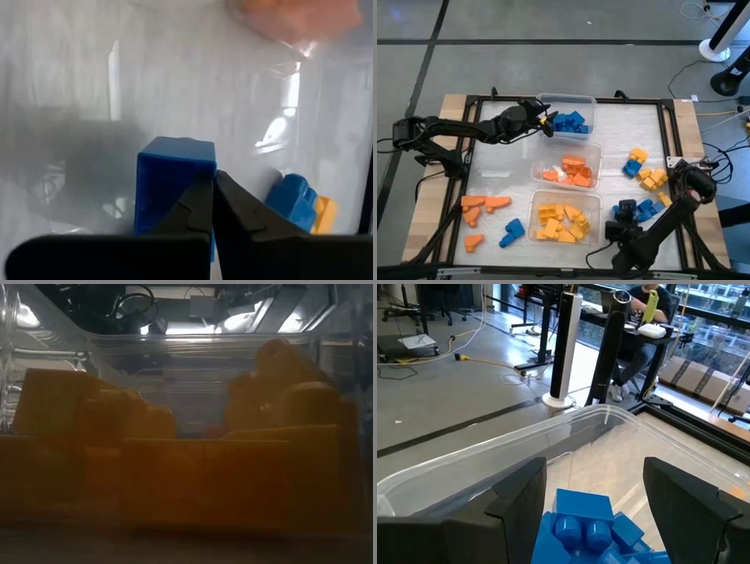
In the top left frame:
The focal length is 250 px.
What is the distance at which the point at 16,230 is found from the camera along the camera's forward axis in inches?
5.21

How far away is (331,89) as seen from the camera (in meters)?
0.338

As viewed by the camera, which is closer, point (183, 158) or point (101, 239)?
point (101, 239)

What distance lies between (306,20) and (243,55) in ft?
0.187

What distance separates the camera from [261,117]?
0.249 meters

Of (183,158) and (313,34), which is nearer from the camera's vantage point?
(183,158)

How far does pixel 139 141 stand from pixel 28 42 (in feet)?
0.269

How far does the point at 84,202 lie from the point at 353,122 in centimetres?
43.0

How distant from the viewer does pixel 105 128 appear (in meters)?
0.153

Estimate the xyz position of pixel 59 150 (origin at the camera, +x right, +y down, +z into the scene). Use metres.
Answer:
(-0.070, 0.006, 0.140)

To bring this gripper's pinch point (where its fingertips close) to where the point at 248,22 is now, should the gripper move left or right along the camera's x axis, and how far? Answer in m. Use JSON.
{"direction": "right", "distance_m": 0.042}

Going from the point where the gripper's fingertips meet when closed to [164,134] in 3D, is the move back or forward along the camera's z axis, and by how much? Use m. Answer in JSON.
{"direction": "forward", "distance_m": 0.072}

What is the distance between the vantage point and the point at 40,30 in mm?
125

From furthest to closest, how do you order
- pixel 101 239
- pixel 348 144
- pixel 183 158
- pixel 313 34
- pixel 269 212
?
pixel 348 144
pixel 313 34
pixel 183 158
pixel 269 212
pixel 101 239

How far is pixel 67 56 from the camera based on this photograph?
0.441 feet

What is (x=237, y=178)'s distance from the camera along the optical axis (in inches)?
9.46

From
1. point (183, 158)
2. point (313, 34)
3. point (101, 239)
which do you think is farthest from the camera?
point (313, 34)

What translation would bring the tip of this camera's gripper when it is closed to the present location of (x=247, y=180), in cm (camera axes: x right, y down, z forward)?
(4.9, 2.1, 14.2)

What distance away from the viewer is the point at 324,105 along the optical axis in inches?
13.06

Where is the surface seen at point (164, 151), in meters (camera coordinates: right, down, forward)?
(-0.009, 0.005, 0.103)

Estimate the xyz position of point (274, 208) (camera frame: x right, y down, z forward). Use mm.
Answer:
(94, 72, 265)

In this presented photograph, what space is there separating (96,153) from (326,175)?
0.345 metres

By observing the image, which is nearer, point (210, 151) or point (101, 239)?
point (101, 239)

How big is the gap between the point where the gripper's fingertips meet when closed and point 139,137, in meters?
0.077

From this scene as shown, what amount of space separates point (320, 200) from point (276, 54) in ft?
0.618

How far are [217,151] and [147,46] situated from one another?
0.103 meters

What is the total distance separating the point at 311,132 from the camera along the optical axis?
32.1 centimetres
